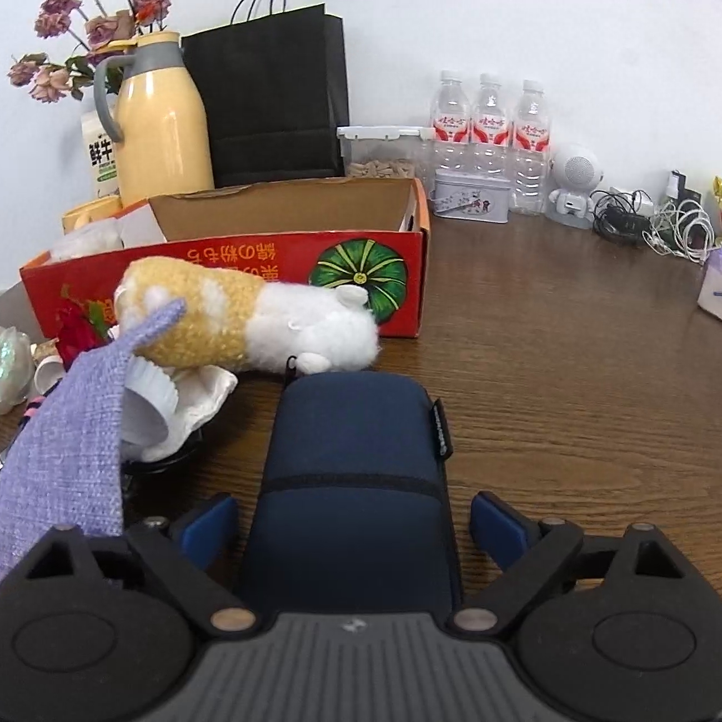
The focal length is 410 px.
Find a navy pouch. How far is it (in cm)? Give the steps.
Position in the image: (355, 472)
Edge pixels: (259, 489), (448, 497)
Apparent span = √((448 - 259)² + (497 - 489)²) = 189 px
True span ≈ 5.9 cm
Depth = focal length · true span / apparent span = 410 · 5.9 / 189 = 12.8 cm
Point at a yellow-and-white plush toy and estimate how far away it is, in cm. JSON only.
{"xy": [244, 319], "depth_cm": 18.2}
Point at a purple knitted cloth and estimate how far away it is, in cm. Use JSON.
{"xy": [73, 438], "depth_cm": 11.1}
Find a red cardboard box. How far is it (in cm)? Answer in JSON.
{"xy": [244, 260], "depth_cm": 23.3}
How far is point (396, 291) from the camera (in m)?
0.238
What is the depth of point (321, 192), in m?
0.408
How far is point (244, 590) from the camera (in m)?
0.103
